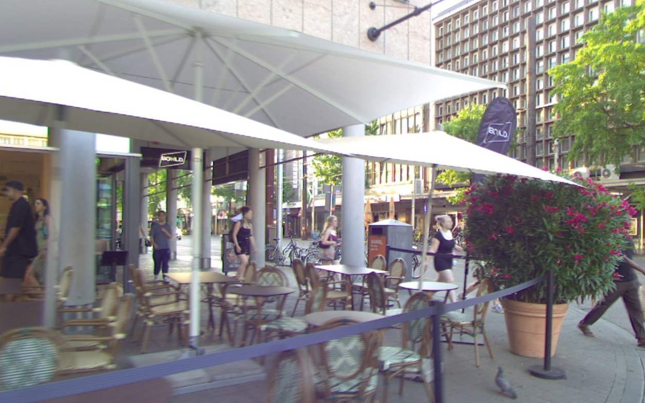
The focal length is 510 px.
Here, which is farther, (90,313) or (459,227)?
(90,313)

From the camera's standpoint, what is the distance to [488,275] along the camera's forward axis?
19.2 ft

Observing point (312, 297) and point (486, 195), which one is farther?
point (312, 297)

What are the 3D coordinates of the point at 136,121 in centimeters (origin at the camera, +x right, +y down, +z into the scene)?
(-233, -96, 654)

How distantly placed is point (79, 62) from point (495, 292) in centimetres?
451

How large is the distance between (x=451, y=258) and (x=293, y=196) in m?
55.1

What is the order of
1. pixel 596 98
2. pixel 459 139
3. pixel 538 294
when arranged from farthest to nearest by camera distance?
pixel 596 98
pixel 538 294
pixel 459 139

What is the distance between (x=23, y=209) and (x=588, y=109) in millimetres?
21526

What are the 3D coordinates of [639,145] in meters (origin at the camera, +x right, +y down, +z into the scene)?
(17.30, -2.91, 27.00)

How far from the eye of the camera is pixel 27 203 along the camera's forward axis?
7.05 metres

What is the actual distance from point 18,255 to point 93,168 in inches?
61.7

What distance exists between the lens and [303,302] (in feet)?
28.2

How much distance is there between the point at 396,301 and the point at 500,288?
3437mm

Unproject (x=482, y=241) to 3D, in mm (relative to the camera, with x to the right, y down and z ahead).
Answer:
(1738, 415, 5399)

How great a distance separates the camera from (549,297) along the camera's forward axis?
556 cm

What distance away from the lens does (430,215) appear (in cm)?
477

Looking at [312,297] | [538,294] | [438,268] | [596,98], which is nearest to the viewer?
[538,294]

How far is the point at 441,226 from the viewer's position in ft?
27.0

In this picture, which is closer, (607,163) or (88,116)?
(88,116)

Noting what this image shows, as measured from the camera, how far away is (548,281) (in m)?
5.11

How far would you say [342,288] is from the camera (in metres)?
7.18

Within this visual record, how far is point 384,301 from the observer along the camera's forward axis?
8377mm

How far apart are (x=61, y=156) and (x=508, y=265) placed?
416 cm
